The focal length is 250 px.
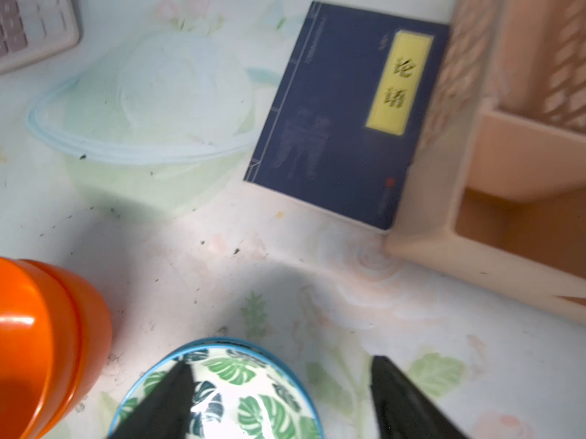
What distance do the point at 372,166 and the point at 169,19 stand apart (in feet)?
0.871

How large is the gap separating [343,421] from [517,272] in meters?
0.154

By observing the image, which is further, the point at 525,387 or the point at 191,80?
the point at 191,80

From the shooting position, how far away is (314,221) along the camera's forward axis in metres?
0.222

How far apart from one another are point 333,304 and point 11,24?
0.422m

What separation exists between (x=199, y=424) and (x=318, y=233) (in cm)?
17.0

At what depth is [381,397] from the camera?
0.078 m

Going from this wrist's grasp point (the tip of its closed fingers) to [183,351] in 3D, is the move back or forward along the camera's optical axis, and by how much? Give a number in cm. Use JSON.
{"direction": "forward", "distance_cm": 4.6}

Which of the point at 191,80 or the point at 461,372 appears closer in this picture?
the point at 461,372

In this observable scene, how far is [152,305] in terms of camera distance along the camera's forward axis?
209 mm

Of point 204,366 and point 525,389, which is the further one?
point 525,389

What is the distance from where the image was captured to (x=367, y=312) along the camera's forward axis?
0.207 meters

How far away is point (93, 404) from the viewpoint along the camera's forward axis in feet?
0.634

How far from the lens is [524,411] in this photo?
19.3 cm

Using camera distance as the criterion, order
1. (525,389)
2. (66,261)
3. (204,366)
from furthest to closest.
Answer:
(66,261)
(525,389)
(204,366)

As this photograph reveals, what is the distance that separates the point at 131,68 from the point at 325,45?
205mm

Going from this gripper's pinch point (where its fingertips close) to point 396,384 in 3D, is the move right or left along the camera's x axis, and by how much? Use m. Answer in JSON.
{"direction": "right", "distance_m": 0.037}

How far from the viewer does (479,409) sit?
0.193 metres

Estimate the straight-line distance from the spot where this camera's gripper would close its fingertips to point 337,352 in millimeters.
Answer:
125

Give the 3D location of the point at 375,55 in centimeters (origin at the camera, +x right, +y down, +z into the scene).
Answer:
(7.7, -14.6, 24.6)

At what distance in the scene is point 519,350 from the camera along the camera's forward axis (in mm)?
202

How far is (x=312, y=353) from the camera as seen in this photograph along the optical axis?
0.660 feet

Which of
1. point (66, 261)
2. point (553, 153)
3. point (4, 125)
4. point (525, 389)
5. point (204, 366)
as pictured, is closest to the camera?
point (553, 153)

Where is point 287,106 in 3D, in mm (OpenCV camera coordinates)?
(-6, -100, 239)

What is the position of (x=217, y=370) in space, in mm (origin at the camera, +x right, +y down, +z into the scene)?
(-56, 104, 176)

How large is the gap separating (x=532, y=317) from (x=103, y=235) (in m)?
0.373

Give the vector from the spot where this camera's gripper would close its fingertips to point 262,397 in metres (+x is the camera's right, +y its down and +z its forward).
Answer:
(-0.017, 0.070, 0.085)
